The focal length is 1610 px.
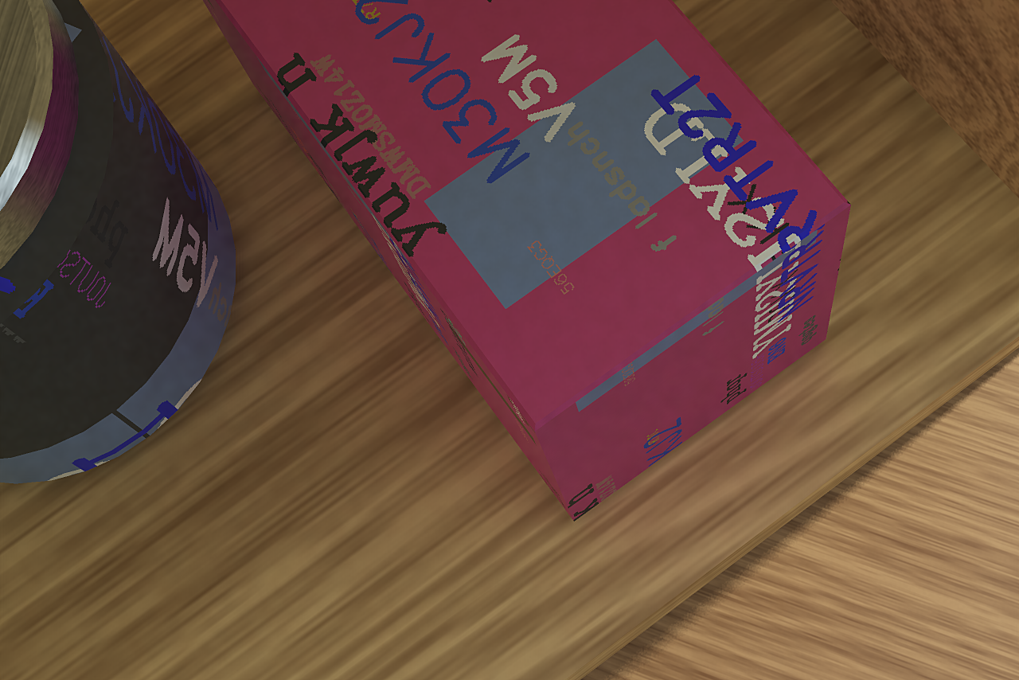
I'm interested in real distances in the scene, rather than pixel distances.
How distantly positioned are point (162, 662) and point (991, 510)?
172mm

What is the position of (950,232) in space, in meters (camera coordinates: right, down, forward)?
(0.092, -0.022, 0.336)

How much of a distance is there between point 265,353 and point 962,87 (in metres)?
0.155

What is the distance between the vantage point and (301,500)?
336mm

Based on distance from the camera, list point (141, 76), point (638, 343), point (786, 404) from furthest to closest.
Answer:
point (141, 76) → point (786, 404) → point (638, 343)

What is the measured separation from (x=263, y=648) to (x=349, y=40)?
125 millimetres

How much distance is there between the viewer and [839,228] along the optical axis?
0.272 meters

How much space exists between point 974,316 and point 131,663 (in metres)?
0.186

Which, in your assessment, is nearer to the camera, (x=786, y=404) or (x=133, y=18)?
(x=786, y=404)

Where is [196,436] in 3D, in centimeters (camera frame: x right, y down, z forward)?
(-6.7, 2.1, 34.3)

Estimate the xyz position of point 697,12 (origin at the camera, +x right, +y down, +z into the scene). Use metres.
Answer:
(0.042, -0.073, 0.359)

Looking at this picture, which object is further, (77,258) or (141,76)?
(141,76)

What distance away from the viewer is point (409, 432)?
1.106 feet

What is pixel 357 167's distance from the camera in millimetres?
277

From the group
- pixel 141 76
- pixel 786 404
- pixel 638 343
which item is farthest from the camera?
pixel 141 76

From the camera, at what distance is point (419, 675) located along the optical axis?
1.054 feet

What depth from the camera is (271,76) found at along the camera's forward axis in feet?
0.940

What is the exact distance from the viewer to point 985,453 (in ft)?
1.094

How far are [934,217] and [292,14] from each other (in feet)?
0.462

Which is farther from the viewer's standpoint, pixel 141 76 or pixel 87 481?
pixel 141 76

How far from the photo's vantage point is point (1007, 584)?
325 mm

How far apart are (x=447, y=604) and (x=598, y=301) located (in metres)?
0.090

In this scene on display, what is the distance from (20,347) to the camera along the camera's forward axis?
0.914 feet
